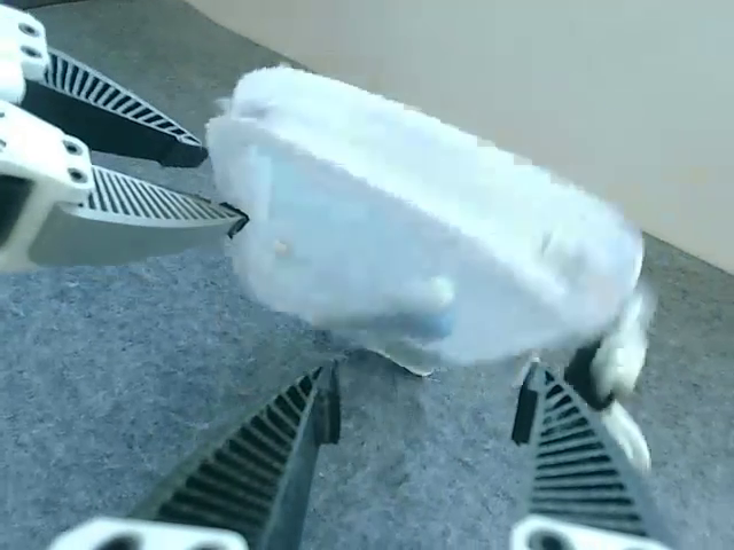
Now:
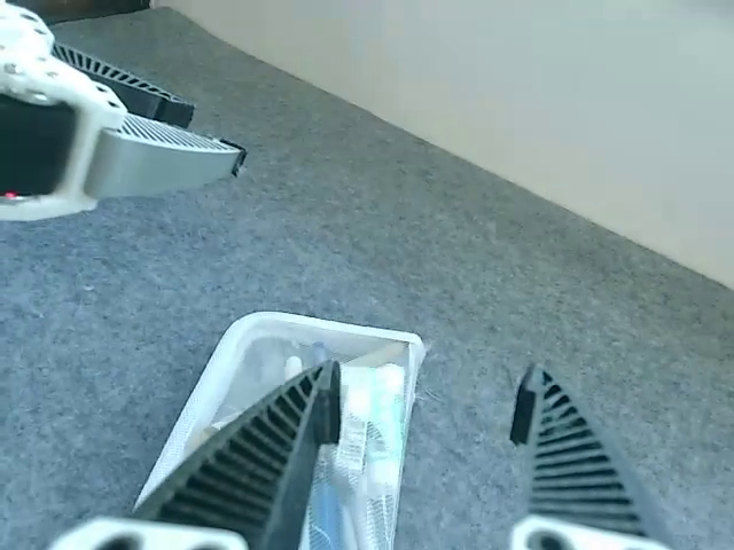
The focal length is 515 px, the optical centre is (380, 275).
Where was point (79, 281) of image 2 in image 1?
[64, 277]
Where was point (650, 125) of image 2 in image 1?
[669, 111]
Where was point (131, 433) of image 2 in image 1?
[118, 441]
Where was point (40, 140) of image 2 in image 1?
moved
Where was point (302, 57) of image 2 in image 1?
[301, 41]
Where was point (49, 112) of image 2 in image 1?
moved
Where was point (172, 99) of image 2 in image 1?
moved
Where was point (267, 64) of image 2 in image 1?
[266, 48]
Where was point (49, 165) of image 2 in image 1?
moved
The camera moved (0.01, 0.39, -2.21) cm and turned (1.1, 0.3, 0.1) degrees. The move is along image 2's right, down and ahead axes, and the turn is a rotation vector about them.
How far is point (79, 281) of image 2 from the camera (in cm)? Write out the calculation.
Match in image 1: (64, 277)
Lens distortion: small
With the camera's turn undone = (64, 277) rotated by (-1.1, -0.3, -0.1) degrees = (60, 287)
Parallax in x = 60 - 79 = -19 px
Pixels from centre = 60 - 380 = -320 px
Depth = (focal length * move right - pixels from centre * move ahead) / parallax = (515 * 0.01 - (-320) * (-2.21)) / (-19) = (5.15 - 707.2) / (-19) = -702.05 / (-19) = 36.9 cm
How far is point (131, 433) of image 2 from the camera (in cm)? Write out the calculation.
Match in image 1: (118, 441)
Lens distortion: small
With the camera's turn undone = (118, 441) rotated by (-1.1, -0.3, -0.1) degrees = (113, 453)
Parallax in y = 453 - 433 = 20 px
Pixels from centre = 453 - 275 = 178 px
Depth = (focal length * move down - pixels from centre * move ahead) / parallax = (515 * 0.39 - 178 * (-2.21)) / 20 = (200.85 - (-393.38)) / 20 = 594.23 / 20 = 29.7 cm
